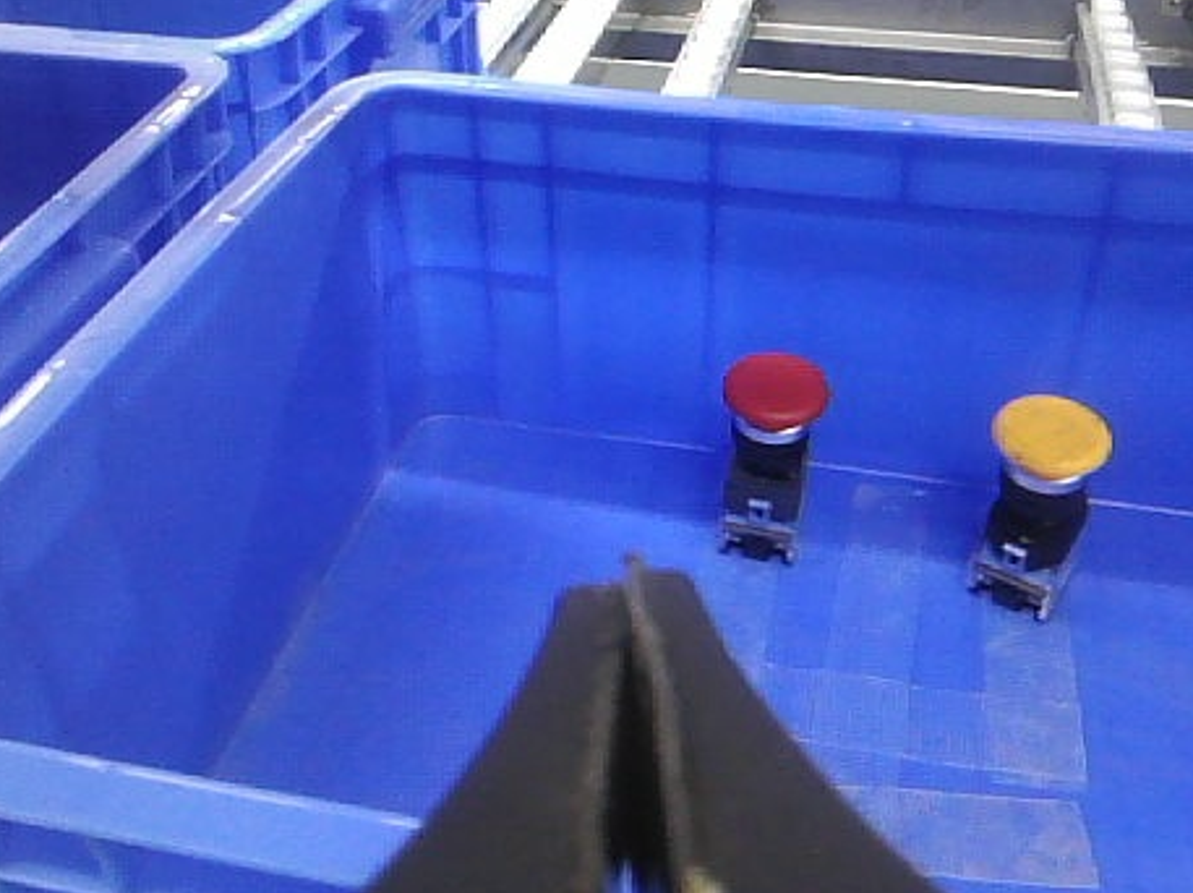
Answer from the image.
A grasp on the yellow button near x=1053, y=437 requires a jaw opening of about 3.8 cm.
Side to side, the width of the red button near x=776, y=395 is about 3.7 cm.
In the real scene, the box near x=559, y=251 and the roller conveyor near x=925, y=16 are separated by 75.2 cm, point to point.
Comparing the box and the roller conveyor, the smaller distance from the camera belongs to the box.
